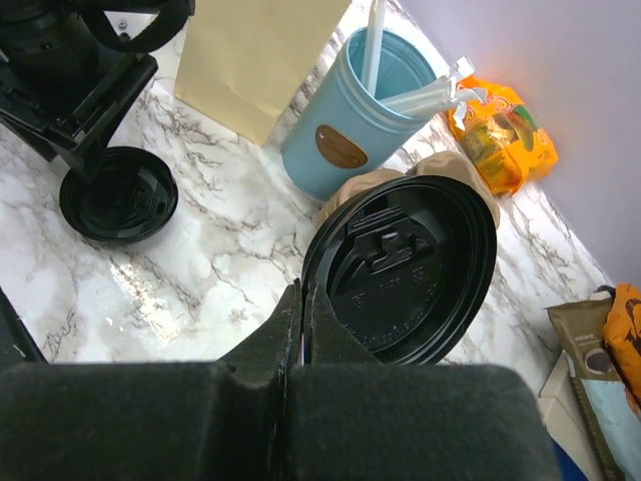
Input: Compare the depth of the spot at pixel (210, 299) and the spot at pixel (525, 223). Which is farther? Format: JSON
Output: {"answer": "spot at pixel (525, 223)"}
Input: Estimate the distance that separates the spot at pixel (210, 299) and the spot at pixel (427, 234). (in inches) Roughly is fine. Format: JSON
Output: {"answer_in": 10}
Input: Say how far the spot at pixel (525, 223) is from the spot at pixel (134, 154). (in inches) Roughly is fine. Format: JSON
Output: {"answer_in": 22}
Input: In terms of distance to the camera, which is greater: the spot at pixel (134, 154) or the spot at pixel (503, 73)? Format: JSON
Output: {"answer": "spot at pixel (503, 73)"}
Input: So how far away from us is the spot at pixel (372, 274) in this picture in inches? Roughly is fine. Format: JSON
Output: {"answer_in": 6}
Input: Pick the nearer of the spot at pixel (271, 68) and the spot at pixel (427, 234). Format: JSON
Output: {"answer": "spot at pixel (427, 234)"}
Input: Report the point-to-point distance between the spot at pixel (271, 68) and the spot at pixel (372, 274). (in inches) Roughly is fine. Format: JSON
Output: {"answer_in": 11}
